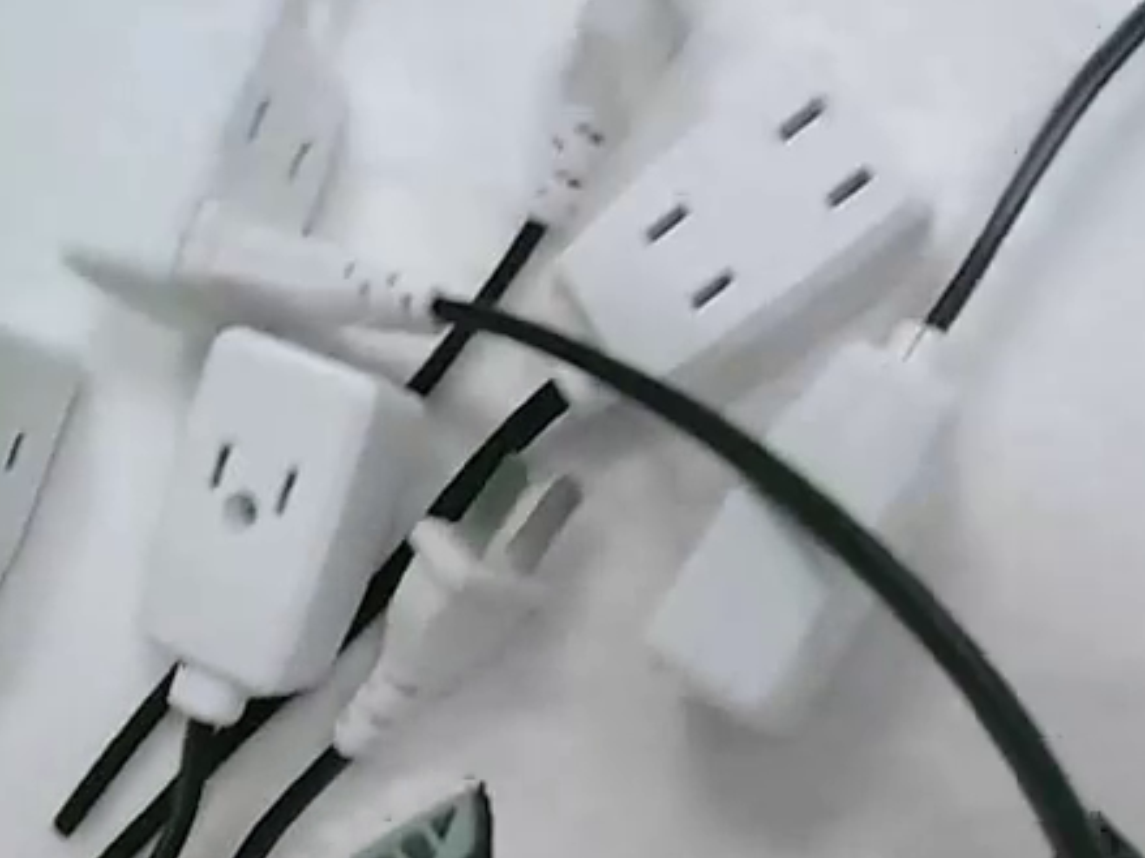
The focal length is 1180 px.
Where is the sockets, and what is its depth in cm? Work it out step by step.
Pixel: (259, 496)
Edges: (237, 691), (330, 360)
Size in pixels = sqrt((330 - 237)^2 + (691 - 360)^2) = 344 px
True size ≈ 4.7 cm
Distance from the camera = focal length * true size / size in pixels = 1180 * 4.7 / 344 = 16.1 cm
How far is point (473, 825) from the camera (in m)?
0.122
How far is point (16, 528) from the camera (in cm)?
18.2
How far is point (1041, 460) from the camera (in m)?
0.151
